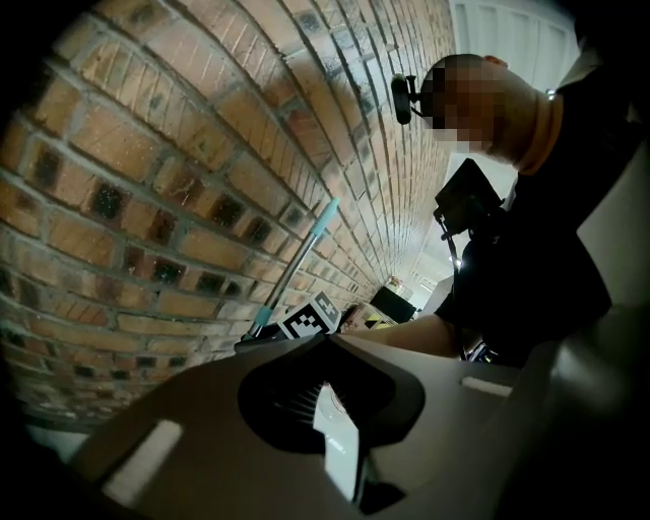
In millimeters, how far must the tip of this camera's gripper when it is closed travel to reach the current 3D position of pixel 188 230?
225

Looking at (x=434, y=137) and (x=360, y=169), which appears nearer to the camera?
(x=360, y=169)

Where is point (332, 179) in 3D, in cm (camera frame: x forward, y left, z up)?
(31.2, -1.6, 17.4)

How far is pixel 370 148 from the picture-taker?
1.105 feet

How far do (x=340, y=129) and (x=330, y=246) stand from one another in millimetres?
297

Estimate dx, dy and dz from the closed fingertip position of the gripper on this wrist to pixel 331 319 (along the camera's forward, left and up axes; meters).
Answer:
(0.117, -0.002, -0.040)

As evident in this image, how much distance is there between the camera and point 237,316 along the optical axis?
318 mm

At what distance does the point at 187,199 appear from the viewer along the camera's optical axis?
149 mm

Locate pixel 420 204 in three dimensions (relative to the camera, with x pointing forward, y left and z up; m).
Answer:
(1.057, -0.753, 0.429)

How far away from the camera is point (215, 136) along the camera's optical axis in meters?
0.13

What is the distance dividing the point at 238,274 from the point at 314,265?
0.22m

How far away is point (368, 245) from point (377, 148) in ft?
1.30

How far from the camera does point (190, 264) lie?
19.1 centimetres

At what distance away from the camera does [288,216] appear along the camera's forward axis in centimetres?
28.6

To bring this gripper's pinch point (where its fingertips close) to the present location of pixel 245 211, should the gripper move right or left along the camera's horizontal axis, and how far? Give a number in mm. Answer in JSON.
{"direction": "left", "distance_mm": 133}

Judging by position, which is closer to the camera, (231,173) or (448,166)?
(231,173)

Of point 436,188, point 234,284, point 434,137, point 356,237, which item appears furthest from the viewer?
point 436,188

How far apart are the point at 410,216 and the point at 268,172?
1.06 meters

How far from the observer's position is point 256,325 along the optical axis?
27.3 cm

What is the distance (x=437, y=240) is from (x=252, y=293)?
429.2cm

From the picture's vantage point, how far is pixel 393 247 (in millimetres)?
1046

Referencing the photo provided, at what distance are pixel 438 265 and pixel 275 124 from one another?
17.878ft

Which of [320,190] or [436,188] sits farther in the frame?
[436,188]

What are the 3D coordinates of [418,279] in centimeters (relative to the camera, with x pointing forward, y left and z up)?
(549.4, -370.2, -82.2)

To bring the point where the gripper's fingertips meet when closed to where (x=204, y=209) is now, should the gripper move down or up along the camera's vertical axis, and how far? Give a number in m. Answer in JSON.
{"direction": "up", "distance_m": 0.121}

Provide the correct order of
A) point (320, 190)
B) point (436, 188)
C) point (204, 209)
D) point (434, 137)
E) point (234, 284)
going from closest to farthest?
point (204, 209)
point (234, 284)
point (320, 190)
point (434, 137)
point (436, 188)

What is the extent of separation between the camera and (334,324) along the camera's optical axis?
22.4cm
